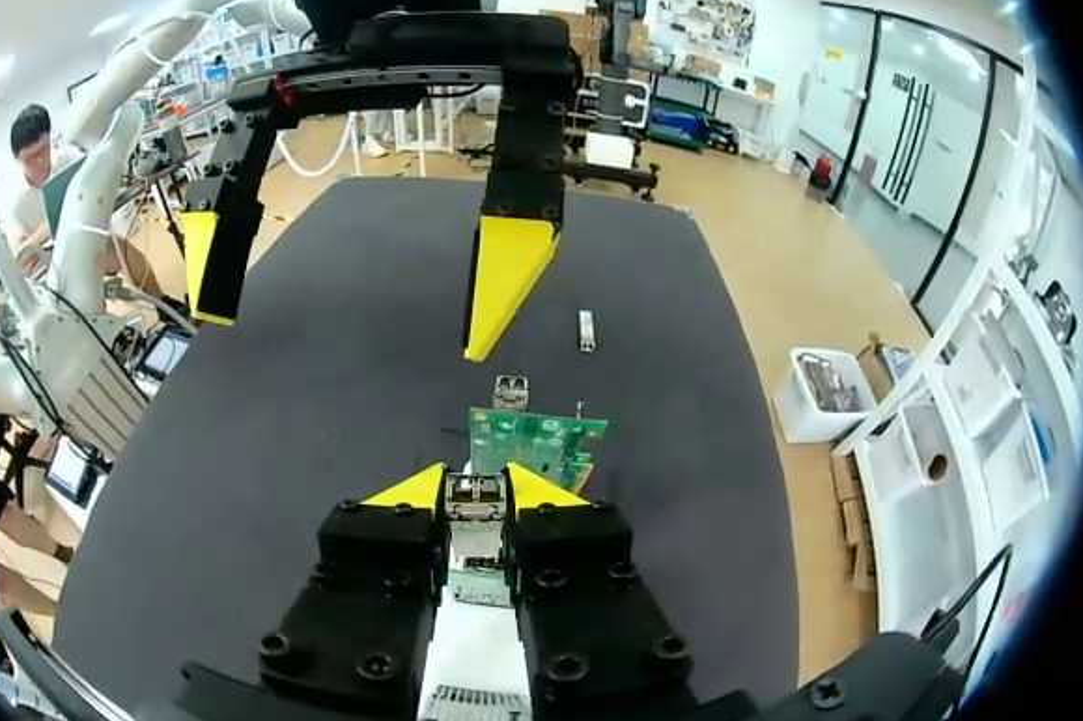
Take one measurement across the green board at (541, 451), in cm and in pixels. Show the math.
Actual size ≈ 6.4 cm
Edge pixels: (471, 444), (590, 456)
Size in pixels = √((590 − 471)² + (456 − 444)²) = 120 px
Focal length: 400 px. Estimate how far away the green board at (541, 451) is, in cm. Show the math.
Depth = focal length × actual size ÷ size in pixels = 400 × 6.4 ÷ 120 = 21.3 cm
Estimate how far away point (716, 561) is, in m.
0.24
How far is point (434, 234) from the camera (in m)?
0.56
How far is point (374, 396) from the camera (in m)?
0.36
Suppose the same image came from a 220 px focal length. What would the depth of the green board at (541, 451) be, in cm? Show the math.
Depth = focal length × actual size ÷ size in pixels = 220 × 6.4 ÷ 120 = 11.7 cm
